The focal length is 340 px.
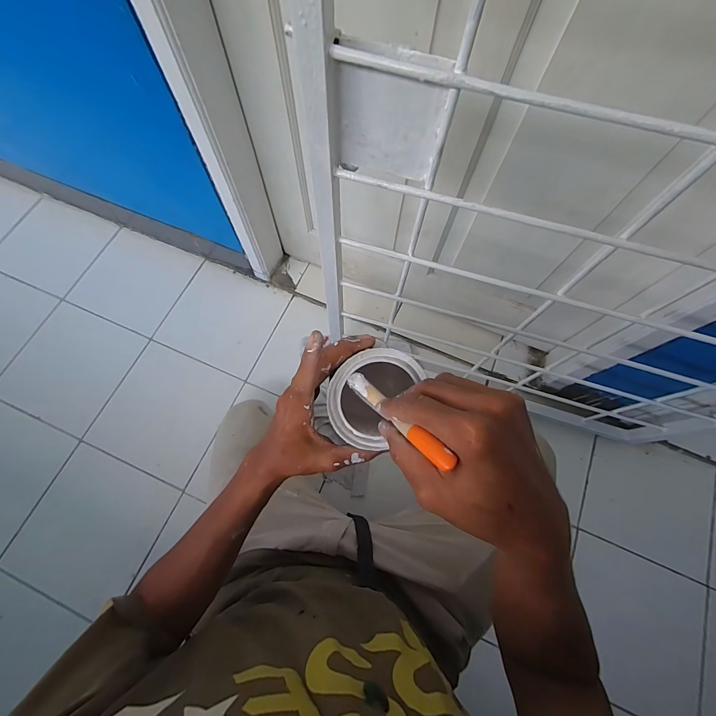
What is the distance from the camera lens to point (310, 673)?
11.70 inches

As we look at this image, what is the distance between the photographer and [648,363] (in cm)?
61.3

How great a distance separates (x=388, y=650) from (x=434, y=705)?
66 millimetres

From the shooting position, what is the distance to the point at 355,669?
1.015 ft

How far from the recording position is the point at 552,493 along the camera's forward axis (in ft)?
0.688

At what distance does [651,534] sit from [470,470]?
1.069 m

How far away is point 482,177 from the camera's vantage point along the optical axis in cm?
55.9

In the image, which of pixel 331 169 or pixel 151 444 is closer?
pixel 331 169

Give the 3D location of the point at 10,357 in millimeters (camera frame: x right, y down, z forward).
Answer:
(-941, -2, 914)

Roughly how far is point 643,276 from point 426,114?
1.677ft

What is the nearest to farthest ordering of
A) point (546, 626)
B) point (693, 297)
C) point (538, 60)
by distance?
point (546, 626) < point (538, 60) < point (693, 297)

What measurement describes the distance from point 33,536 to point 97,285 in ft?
2.193

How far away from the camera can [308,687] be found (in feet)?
0.938

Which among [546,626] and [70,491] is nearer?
[546,626]

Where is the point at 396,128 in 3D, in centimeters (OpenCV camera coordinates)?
(3.7, -22.1, 32.5)

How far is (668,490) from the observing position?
34.21 inches

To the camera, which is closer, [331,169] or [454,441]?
[454,441]

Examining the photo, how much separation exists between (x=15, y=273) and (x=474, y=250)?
1.283 metres

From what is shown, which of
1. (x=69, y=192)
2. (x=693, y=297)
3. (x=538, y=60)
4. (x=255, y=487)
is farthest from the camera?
(x=69, y=192)

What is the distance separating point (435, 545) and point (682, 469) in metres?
0.791

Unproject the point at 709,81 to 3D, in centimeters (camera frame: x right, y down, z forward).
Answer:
(37.0, -29.1, 35.5)

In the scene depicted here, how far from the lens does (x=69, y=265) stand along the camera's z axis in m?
1.010

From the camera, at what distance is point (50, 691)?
0.268m
